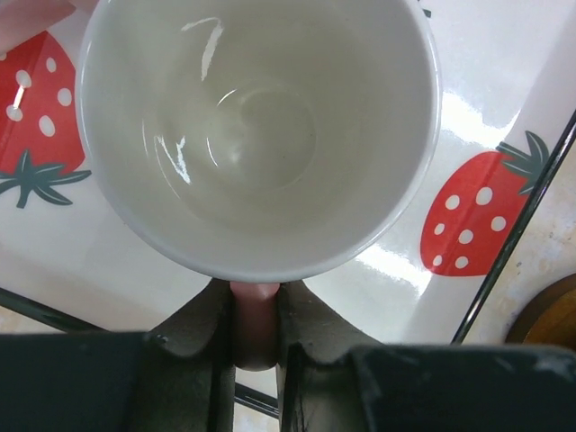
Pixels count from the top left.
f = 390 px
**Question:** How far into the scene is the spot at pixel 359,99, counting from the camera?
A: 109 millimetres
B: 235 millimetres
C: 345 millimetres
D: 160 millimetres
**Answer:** A: 109 millimetres

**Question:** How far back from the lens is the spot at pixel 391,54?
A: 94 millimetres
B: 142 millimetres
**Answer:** A: 94 millimetres

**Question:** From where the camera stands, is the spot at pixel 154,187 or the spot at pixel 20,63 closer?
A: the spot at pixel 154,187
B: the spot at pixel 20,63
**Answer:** A: the spot at pixel 154,187

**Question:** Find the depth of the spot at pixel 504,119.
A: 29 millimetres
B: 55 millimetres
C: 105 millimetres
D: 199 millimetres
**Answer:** D: 199 millimetres

